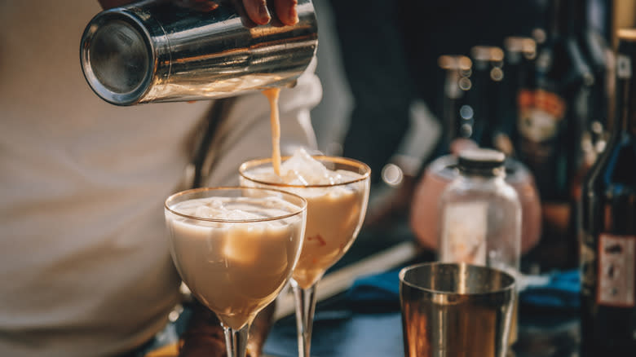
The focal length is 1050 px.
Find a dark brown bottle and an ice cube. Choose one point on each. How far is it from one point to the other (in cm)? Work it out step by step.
Dark brown bottle: at (512, 88), depth: about 118.0 cm
Ice cube: at (304, 169), depth: about 80.4 cm
Offset in the image plane: about 24.8 cm
Depth offset = 118.0 - 80.4 = 37.6 cm
Straight-line distance = sqrt(offset in the image plane^2 + depth offset^2) = sqrt(24.8^2 + 37.6^2) = 45.0 cm
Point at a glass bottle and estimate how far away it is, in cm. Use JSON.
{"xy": [482, 217], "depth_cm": 96.1}
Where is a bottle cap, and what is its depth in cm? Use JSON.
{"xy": [481, 161], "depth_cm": 94.2}
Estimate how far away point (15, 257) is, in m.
0.928
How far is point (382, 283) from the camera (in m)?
0.986
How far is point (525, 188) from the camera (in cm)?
103.4
